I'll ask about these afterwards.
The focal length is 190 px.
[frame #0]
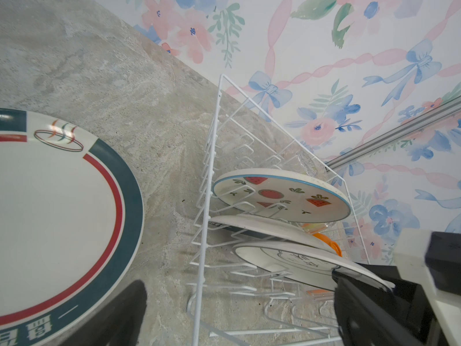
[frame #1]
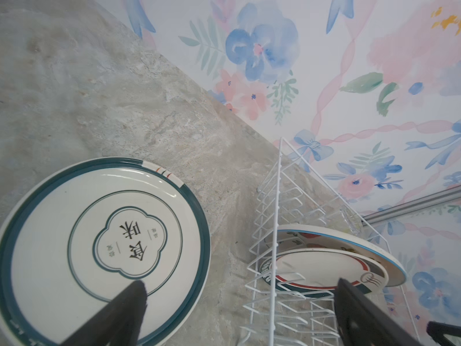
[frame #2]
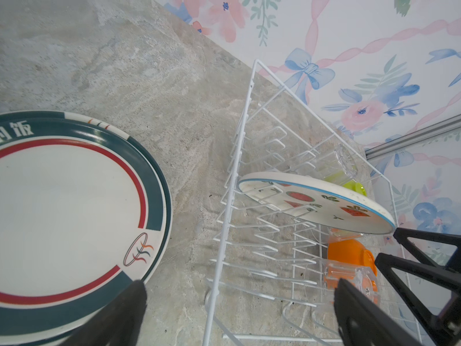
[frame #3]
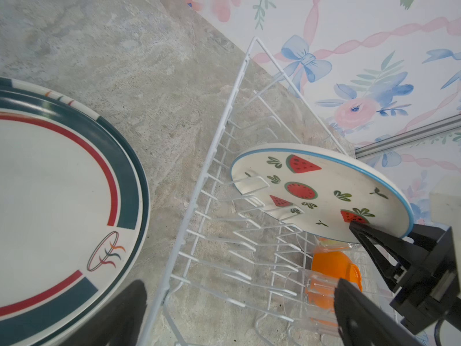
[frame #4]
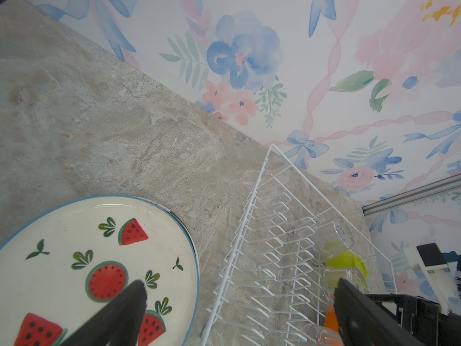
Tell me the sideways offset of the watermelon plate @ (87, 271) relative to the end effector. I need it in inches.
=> About 6.7 inches left.
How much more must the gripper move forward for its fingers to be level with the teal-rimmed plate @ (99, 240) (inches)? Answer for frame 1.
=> 3.8 inches along the approach axis.
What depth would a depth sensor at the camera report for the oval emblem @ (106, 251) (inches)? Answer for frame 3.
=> Depth: 7.1 inches.
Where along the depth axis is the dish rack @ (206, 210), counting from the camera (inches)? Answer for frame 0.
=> Roughly 7.5 inches.
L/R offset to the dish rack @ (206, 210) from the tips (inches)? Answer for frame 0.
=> 1.2 inches left to line up with the dish rack @ (206, 210).
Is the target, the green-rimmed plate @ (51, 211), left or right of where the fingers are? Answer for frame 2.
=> Should be left.
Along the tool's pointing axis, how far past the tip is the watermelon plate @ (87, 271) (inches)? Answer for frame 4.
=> Around 3.6 inches forward.
